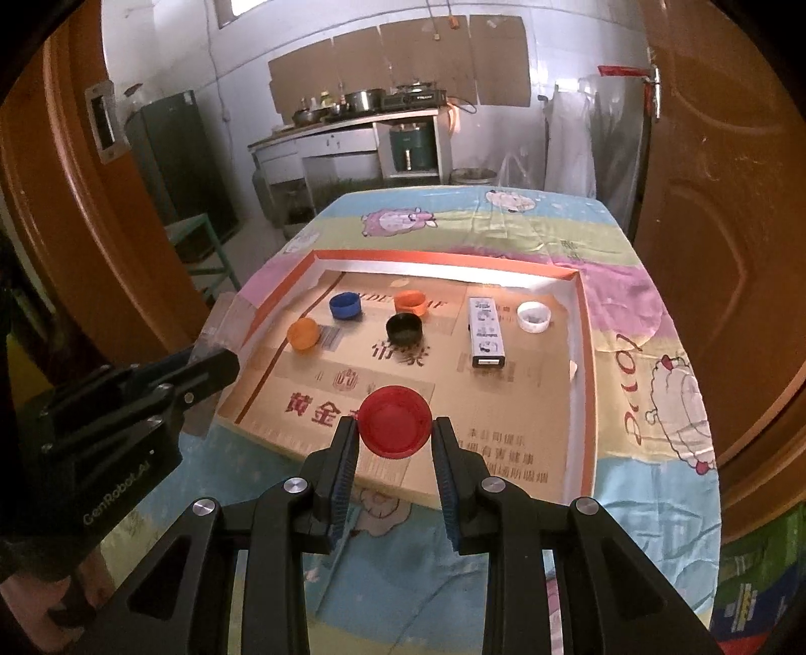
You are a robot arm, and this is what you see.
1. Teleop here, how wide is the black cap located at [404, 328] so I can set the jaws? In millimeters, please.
~30 mm.
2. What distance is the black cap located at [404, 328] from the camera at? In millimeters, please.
~260 mm.
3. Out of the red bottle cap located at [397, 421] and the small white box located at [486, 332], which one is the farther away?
The small white box.
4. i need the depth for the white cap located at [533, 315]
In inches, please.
~10.0 in.
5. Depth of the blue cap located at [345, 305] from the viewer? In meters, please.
~0.299 m.
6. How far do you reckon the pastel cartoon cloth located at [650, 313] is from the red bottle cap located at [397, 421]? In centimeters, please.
~30.4 cm.
